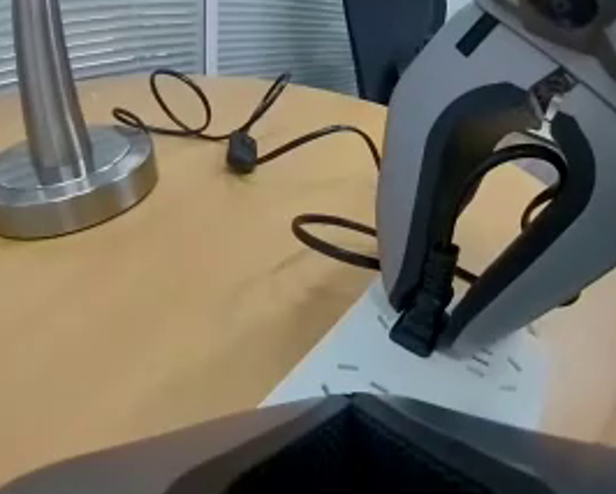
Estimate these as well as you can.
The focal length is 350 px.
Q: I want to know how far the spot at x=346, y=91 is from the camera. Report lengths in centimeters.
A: 122.7 centimeters
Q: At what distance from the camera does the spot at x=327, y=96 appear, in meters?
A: 0.583 meters
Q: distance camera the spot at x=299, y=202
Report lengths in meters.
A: 0.265 meters
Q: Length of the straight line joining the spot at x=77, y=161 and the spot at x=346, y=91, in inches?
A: 46.0 inches
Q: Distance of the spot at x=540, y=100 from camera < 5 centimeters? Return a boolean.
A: false
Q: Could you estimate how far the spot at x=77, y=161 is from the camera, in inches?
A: 9.0 inches
